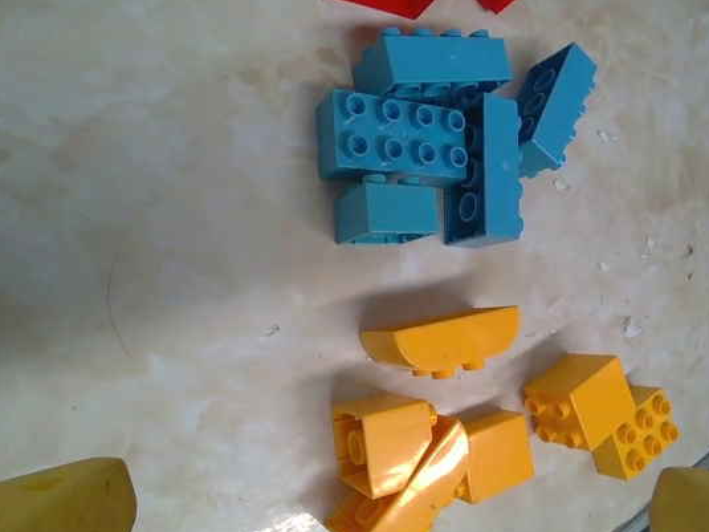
Left or right of the gripper: the blue bricks at (x=431, y=143)? -> Right
If the gripper were to line up with the orange-yellow bricks at (x=424, y=459), would it shift left or right? -> Right
How far does the camera sit from the orange-yellow bricks at (x=424, y=459) (inches)? -> 8 inches
